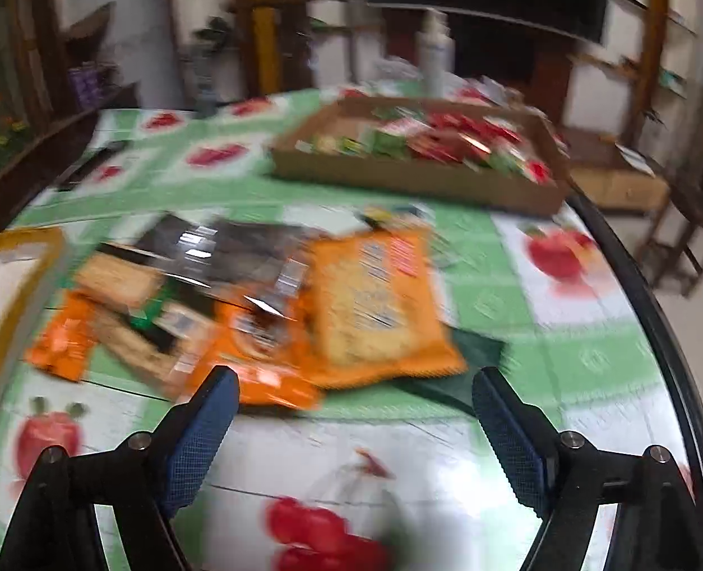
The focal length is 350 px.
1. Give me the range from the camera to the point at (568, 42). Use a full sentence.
From the lens, the point at (568, 42) is about 47.9 in away.
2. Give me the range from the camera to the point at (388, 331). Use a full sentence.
From the lens, the point at (388, 331) is about 7.1 in away.
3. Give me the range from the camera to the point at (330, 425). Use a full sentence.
From the lens, the point at (330, 425) is about 6.9 in away.
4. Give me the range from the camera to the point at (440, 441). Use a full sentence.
From the lens, the point at (440, 441) is about 6.5 in away.
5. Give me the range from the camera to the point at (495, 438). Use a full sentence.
From the lens, the point at (495, 438) is about 3.5 in away.
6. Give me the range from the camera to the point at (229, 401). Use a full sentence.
From the lens, the point at (229, 401) is about 4.0 in away.
